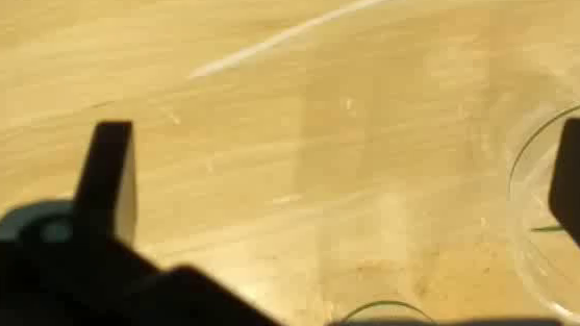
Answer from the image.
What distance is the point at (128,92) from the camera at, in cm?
39.0
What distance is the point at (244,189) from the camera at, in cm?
41.4
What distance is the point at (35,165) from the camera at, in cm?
40.4
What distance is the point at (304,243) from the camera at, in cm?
42.7
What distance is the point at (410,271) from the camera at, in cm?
43.6
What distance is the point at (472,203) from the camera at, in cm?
42.2
